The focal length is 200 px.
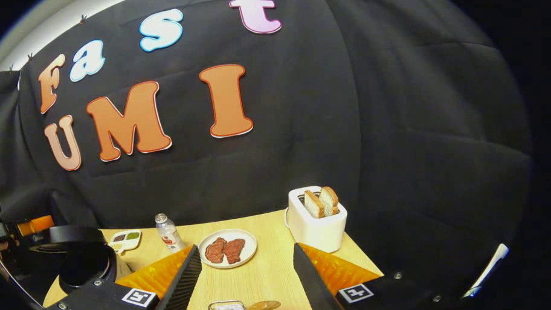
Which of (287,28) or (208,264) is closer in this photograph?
(208,264)

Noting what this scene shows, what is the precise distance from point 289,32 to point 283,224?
2.994 feet

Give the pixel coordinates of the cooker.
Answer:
(78, 251)

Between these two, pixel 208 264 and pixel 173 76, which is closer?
pixel 208 264

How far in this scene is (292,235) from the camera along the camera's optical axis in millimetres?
637

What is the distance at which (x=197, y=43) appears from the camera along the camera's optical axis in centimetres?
59.1

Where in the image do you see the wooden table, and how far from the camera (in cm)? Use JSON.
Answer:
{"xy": [278, 290], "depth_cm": 39.0}

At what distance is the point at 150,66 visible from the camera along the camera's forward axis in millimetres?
563

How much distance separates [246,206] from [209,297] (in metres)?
0.50

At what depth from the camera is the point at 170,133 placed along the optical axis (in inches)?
26.02

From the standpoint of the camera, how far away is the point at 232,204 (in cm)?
80.5

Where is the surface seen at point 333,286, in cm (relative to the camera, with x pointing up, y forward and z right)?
(-8.2, 8.0, 3.7)

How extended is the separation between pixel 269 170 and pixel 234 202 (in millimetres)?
225

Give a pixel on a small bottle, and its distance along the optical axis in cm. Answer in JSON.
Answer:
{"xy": [168, 233], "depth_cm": 49.8}

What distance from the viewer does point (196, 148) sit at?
704 mm

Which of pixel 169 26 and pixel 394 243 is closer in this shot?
pixel 169 26

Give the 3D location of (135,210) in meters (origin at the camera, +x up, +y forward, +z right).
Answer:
(-0.305, 0.704, -0.659)

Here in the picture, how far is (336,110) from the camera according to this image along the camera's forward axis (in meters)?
0.81

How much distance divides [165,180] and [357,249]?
79.1cm

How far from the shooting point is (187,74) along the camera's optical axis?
616 mm
